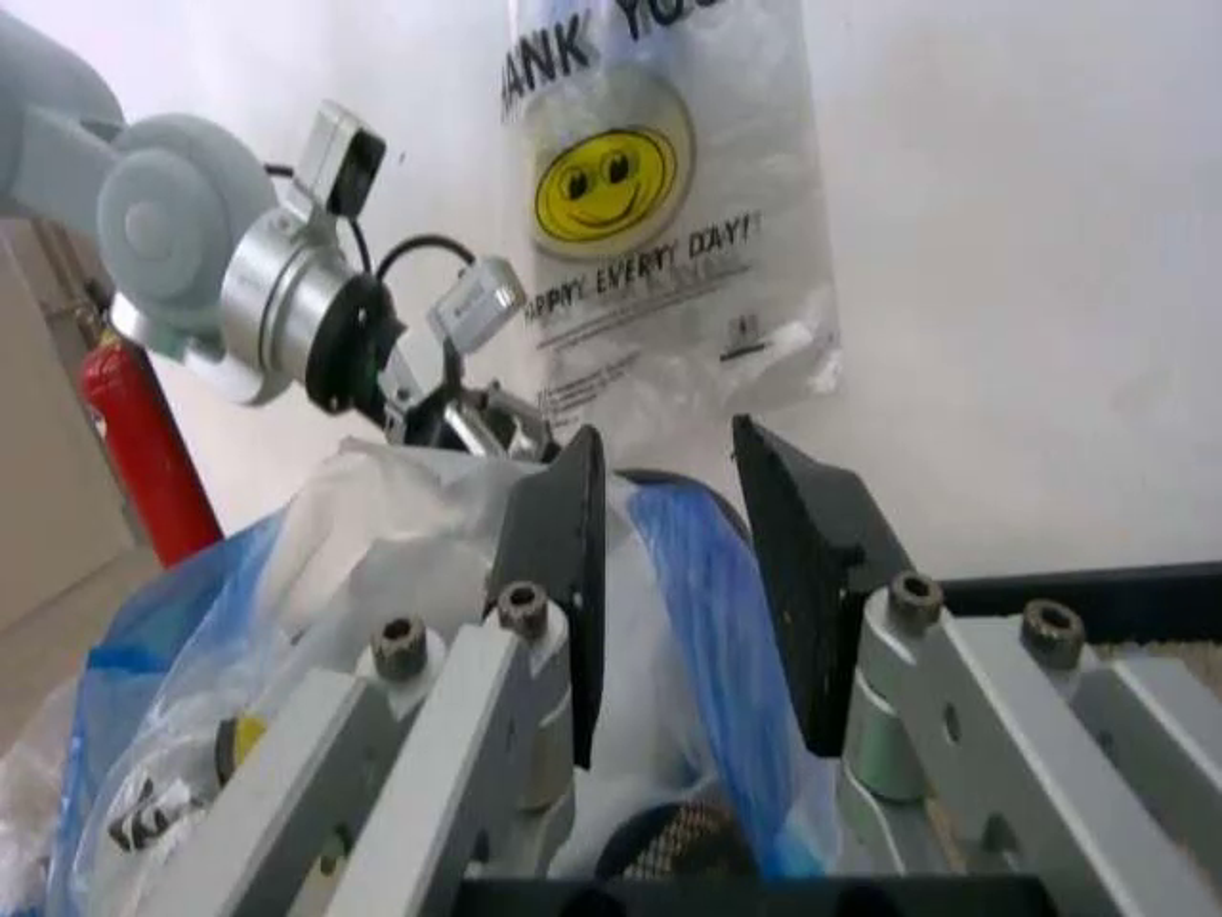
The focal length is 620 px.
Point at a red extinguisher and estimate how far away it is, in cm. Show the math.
Position in the image: (144, 447)
Edges: (101, 435), (168, 407)
Size in pixels = √((168 - 101)² + (435 - 407)²) = 73 px
Actual size ≈ 11.1 cm
Distance from the camera = focal length · actual size / size in pixels = 620 · 11.1 / 73 = 94.3 cm
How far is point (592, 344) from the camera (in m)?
0.54
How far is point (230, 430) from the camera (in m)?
0.86
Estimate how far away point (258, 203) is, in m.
0.36
